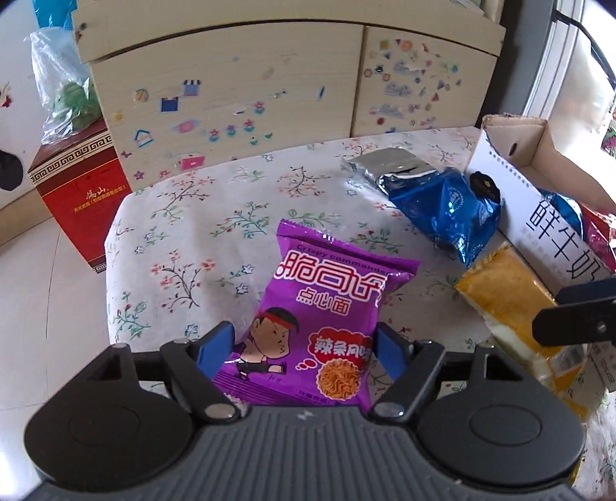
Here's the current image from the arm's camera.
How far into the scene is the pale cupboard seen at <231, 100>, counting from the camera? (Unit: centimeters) 23.8 centimeters
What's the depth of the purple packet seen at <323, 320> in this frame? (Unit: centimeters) 13.7 centimeters
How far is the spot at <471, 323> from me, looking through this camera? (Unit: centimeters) 17.7 centimeters
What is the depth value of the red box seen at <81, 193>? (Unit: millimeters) 376 millimeters
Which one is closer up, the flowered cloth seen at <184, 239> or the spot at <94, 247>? the flowered cloth seen at <184, 239>
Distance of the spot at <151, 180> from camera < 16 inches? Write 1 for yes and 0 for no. 1
